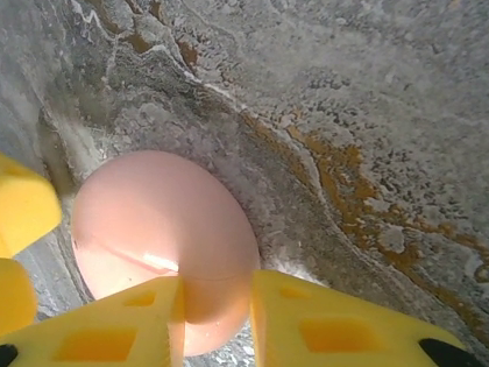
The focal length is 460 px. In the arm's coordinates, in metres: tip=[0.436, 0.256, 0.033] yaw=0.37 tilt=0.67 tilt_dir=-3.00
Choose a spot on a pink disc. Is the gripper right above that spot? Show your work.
Pink disc: at (153, 225)
Spot straight below the gripper: (217, 292)
Offset right in the image ≈ -0.013 m
Offset up in the image ≈ 0.015 m
Image right, in the arm's axes = (cos(yaw), sin(yaw)) = (cos(0.37), sin(0.37)) = (0.932, 0.362)
Image up, in the arm's axes = (-sin(yaw), cos(yaw)) = (-0.362, 0.932)
Move = offset right × image right + offset up × image up = -0.013 × (0.932, 0.362) + 0.015 × (-0.362, 0.932) = (-0.018, 0.009) m
Goal = tip + move = (0.436, 0.256) + (-0.018, 0.009) = (0.418, 0.265) m
Length of the move = √((-0.018)² + 0.009²) = 0.02012 m
Lined up (within 0.02 m)? 0.02012 ≥ 0.02, so no
